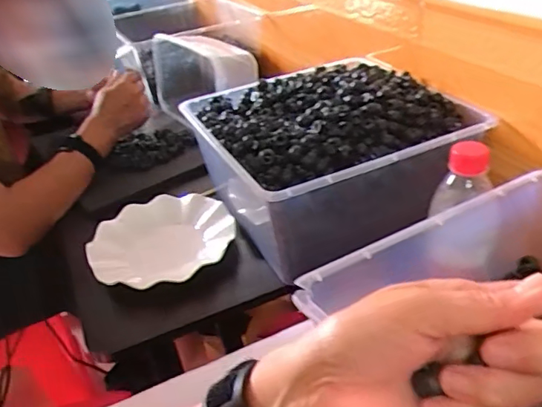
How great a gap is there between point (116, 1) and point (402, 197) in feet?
3.059

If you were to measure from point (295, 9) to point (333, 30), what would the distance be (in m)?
0.126

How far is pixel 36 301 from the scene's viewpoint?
882 mm

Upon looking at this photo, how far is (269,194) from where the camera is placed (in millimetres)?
498

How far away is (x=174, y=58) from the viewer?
3.261 ft

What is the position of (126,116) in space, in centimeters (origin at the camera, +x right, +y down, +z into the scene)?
(-21.5, -13.0, 77.0)

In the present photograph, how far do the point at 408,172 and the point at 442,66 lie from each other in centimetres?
17.6

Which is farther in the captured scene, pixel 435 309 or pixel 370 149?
pixel 370 149

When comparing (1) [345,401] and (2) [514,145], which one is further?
(2) [514,145]

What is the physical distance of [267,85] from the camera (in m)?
0.708

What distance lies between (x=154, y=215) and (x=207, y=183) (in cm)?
10.6

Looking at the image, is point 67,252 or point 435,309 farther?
point 67,252

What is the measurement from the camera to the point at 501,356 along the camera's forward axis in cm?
22.4

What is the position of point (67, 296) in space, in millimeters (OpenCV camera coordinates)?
(-347, 159, 880)

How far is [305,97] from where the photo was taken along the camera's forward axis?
66.1 cm

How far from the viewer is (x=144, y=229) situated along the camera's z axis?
0.693 meters

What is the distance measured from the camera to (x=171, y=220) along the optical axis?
0.706 metres

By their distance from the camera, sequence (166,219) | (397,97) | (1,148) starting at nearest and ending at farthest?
(397,97) → (166,219) → (1,148)

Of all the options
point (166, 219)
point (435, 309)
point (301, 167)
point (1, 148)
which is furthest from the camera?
point (1, 148)

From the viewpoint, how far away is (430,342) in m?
0.229

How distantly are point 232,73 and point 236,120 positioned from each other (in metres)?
0.304

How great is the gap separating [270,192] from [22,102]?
0.708 metres

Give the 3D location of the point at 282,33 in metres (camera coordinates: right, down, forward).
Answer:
(0.025, -0.364, 1.110)
